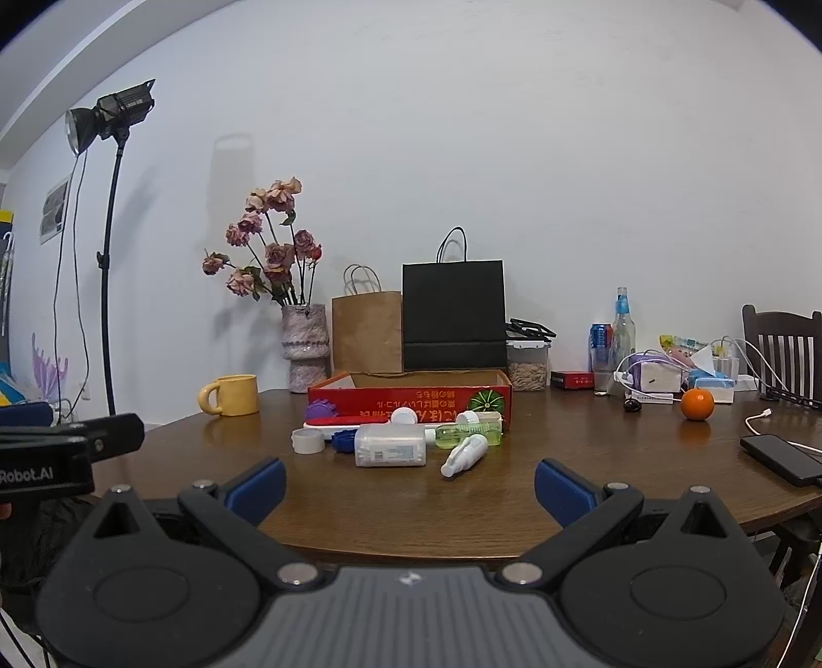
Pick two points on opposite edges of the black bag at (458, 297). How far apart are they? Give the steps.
Actual size ≈ 25.2 cm
Endpoints: (402, 299), (504, 297)
Apparent size = √((504 - 402)² + (299 - 297)²) = 102 px
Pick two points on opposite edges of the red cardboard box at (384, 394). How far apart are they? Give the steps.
Actual size ≈ 32.5 cm
Endpoints: (308, 393), (510, 397)
Apparent size = √((510 - 308)² + (397 - 393)²) = 202 px
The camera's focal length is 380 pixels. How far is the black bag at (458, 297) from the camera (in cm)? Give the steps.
Depth = focal length · actual size / apparent size = 380 · 25.2 / 102 = 93.9 cm
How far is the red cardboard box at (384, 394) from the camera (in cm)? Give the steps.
Depth = focal length · actual size / apparent size = 380 · 32.5 / 202 = 61.1 cm
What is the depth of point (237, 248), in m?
1.114
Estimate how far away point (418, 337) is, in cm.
94.8
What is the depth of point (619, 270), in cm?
94.1
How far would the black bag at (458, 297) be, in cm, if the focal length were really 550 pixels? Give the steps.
Depth = focal length · actual size / apparent size = 550 · 25.2 / 102 = 135.9 cm
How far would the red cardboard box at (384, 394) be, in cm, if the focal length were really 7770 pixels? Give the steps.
Depth = focal length · actual size / apparent size = 7770 · 32.5 / 202 = 1250.1 cm
